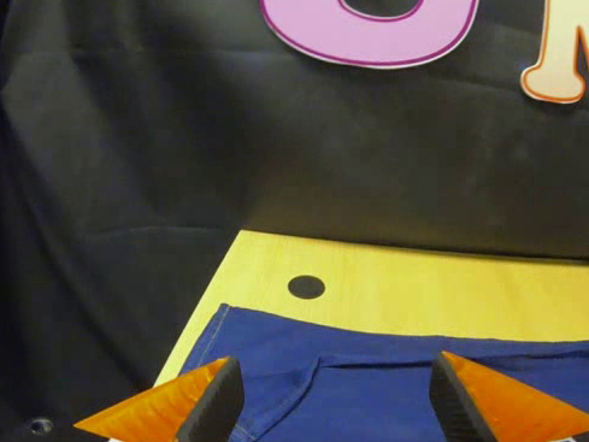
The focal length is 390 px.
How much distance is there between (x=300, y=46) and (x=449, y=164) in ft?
0.919

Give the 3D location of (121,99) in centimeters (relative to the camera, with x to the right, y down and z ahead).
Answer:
(-26.7, -20.2, 51.3)

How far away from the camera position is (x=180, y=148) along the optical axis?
560 millimetres

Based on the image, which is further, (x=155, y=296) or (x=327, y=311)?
(x=155, y=296)

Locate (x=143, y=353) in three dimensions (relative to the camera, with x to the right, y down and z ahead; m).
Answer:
(-0.369, 0.361, 0.831)

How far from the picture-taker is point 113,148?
0.563 m

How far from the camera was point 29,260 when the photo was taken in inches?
22.93

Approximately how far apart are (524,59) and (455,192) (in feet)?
0.809

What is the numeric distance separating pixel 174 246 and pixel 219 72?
35.5cm

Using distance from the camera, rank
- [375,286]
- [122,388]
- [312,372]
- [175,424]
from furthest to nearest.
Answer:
1. [122,388]
2. [375,286]
3. [312,372]
4. [175,424]

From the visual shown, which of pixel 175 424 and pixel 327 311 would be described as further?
pixel 327 311

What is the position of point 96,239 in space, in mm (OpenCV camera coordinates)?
(-361, 40, 637)

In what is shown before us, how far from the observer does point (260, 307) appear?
51.1cm

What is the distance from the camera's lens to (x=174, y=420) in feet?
0.330

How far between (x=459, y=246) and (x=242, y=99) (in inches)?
17.27

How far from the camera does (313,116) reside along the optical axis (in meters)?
0.503

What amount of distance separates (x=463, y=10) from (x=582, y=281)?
0.548 m

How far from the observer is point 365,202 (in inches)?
22.87

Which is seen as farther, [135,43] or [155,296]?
[155,296]

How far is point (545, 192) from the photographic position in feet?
1.686

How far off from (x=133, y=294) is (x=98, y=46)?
0.525 meters

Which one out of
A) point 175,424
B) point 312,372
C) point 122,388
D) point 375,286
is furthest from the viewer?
point 122,388

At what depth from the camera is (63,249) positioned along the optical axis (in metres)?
0.629
